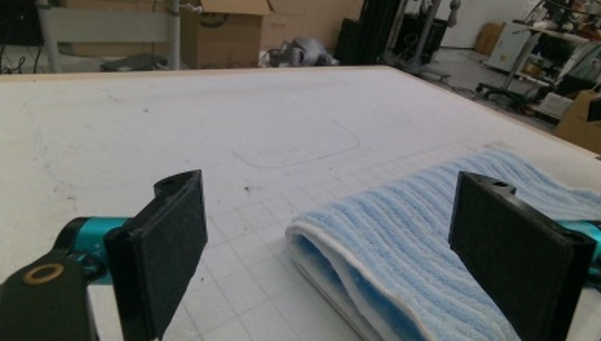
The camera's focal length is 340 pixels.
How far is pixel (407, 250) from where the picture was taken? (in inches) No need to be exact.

8 in

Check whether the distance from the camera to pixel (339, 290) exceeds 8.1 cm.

Yes

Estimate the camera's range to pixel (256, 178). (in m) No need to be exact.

0.27 m

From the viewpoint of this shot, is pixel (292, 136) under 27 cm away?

No

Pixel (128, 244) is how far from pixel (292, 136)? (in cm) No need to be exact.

29 cm

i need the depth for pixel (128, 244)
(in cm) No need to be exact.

6 cm

